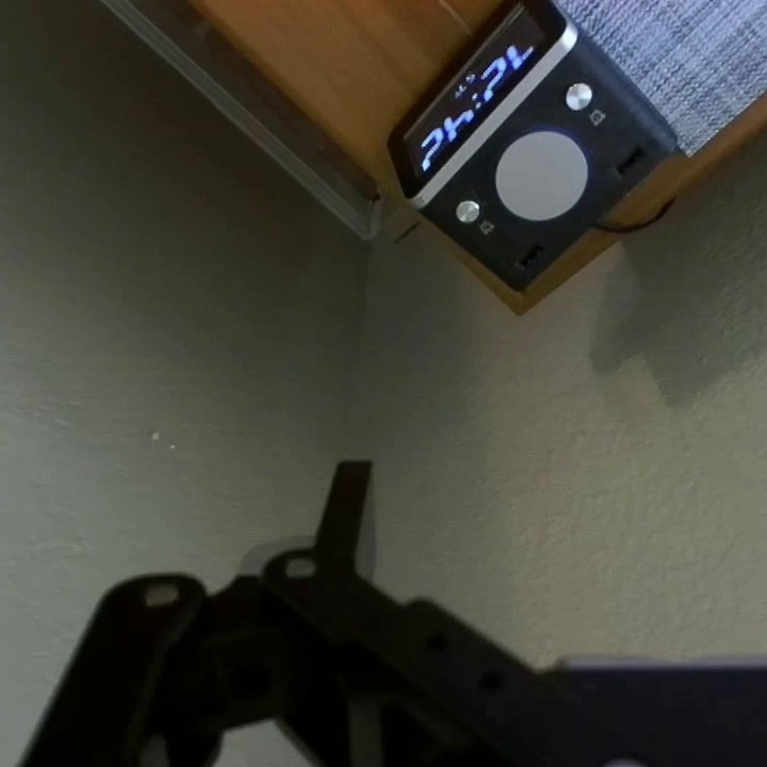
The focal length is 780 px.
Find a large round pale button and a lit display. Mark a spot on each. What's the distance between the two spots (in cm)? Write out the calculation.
Large round pale button: pixel (542, 177), depth ≈ 33.2 cm
Lit display: pixel (469, 103), depth ≈ 34.3 cm
Gap across the image ≈ 4.7 cm
Depth gap = 34.3 - 33.2 = 1.1 cm
Total distance = sqrt(gap across the image^2 + depth gap^2) = sqrt(4.7^2 + 1.1^2) = 4.8 cm
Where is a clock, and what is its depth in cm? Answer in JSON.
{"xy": [606, 161], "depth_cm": 33.1}
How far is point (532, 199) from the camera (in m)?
0.34
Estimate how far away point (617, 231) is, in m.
0.42
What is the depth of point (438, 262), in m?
0.80
